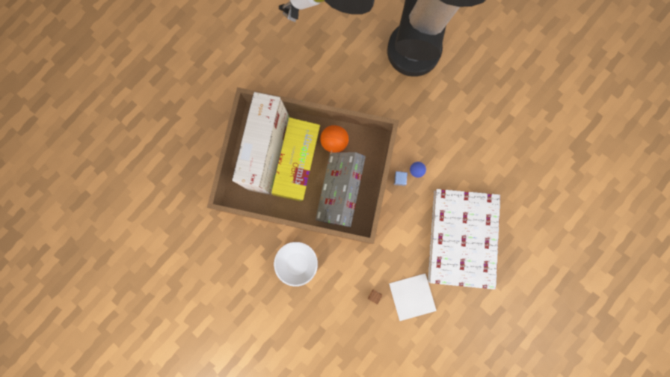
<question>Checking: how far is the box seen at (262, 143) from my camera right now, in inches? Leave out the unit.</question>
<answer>39.6</answer>
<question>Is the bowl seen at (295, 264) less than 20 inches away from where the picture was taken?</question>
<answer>no</answer>
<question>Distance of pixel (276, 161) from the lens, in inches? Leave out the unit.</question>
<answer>44.1</answer>
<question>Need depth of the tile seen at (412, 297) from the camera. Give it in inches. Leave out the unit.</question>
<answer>43.9</answer>
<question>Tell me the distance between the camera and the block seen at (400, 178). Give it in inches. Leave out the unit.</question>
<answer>44.4</answer>
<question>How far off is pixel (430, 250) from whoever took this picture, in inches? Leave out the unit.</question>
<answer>44.5</answer>
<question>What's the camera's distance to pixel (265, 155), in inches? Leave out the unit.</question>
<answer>39.5</answer>
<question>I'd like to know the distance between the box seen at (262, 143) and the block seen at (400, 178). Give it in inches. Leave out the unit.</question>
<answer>13.8</answer>
